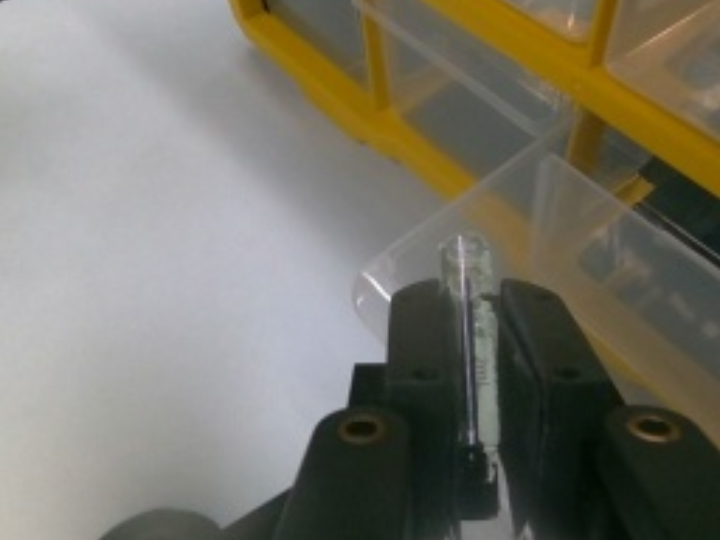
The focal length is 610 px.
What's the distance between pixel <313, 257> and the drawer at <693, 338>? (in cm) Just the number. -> 17.5
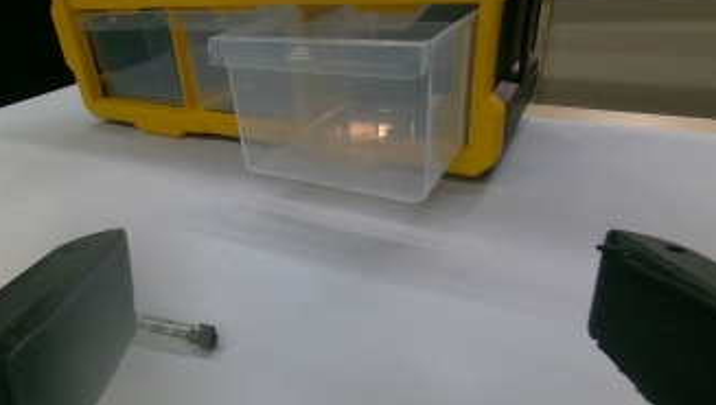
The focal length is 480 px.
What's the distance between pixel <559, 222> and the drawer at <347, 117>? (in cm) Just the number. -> 13.2
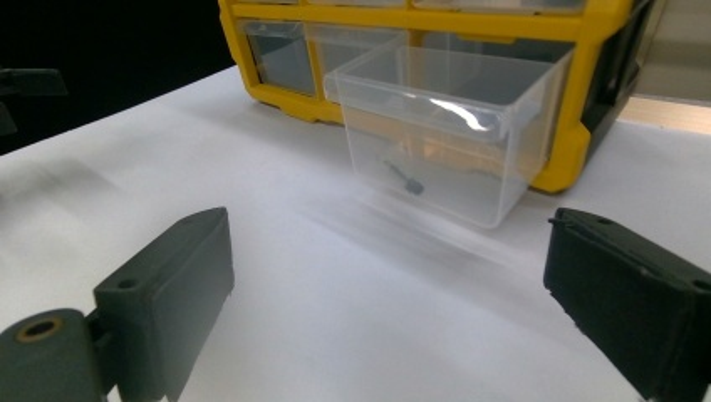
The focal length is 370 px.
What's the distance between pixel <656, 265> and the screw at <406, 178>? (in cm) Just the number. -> 17.6
